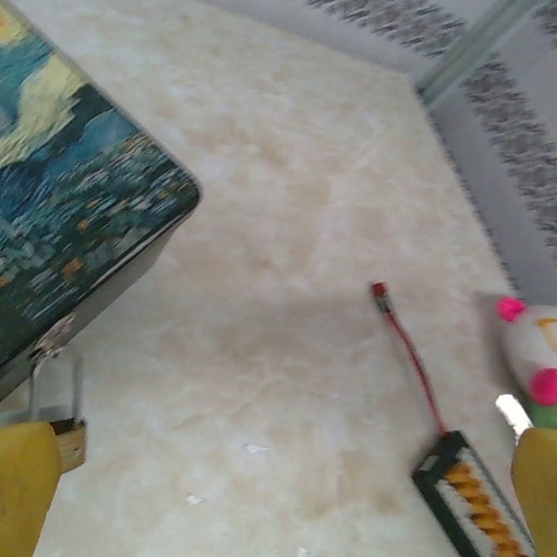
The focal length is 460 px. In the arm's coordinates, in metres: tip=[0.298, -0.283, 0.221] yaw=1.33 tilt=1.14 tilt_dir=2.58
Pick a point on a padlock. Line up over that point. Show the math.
Padlock: pixel (67, 435)
Going straight down, the gripper lands at: (68, 526)
Error right in the picture: about -0.015 m
Error up in the picture: about 0.040 m
Picture right, in the arm's axes = (cos(yaw), sin(yaw)) = (cos(1.33), sin(1.33)) = (0.238, 0.971)
Picture up, in the arm's axes = (-sin(yaw), cos(yaw)) = (-0.971, 0.238)
Move = error right * picture right + error up * picture up = -0.015 * (0.238, 0.971) + 0.040 * (-0.971, 0.238) = (-0.042, -0.005) m
Goal = tip + move = (0.298, -0.283) + (-0.042, -0.005) = (0.256, -0.288) m
Distance to move = sqrt((-0.042)^2 + (-0.005)^2) = 0.042 m
Lined up to begin with (within 0.02 m)? 0.042 >= 0.02, so no
